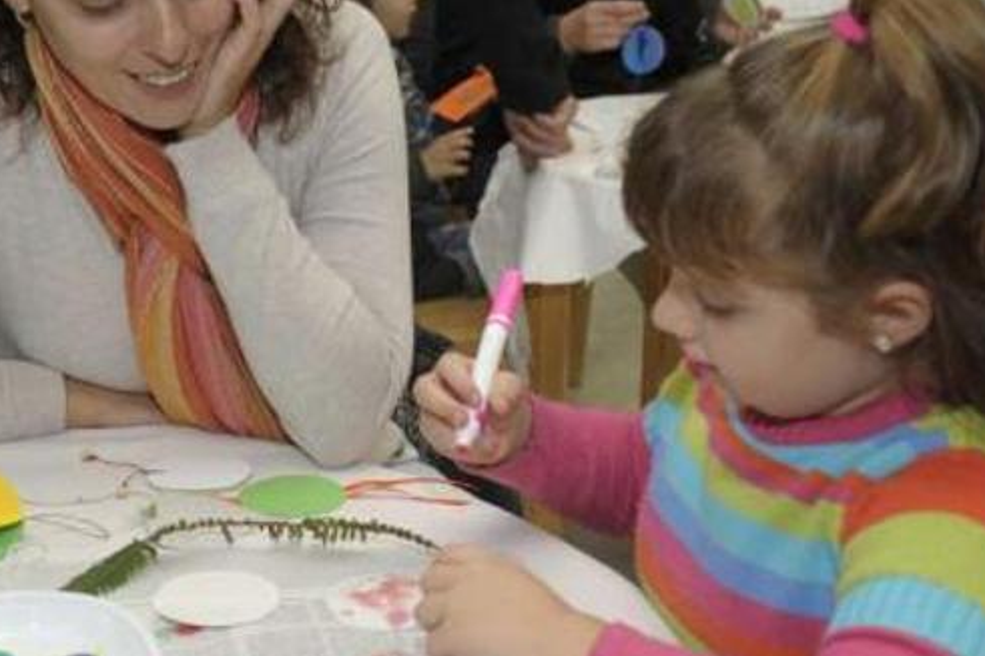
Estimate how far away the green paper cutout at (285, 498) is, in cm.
110.5
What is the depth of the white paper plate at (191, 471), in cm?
115.4
